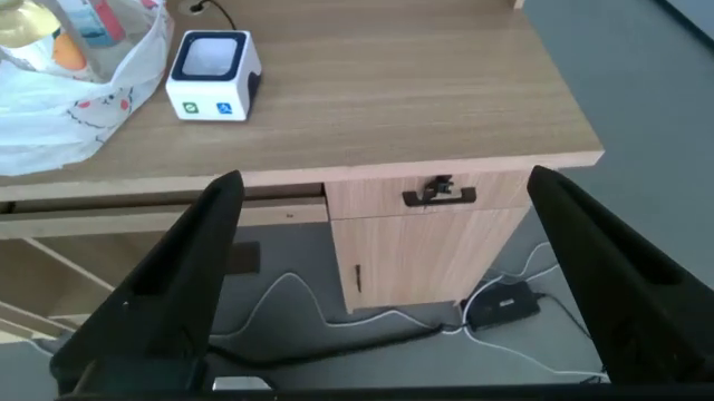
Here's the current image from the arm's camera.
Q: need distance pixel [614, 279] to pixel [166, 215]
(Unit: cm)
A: About 54 centimeters
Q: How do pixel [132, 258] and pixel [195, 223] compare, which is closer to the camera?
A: Pixel [195, 223]
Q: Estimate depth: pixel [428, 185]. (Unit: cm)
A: About 52 centimeters
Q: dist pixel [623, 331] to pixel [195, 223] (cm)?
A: About 10 centimeters
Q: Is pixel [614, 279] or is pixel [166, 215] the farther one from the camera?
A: Pixel [166, 215]
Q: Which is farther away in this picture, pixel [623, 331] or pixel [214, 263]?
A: Pixel [214, 263]
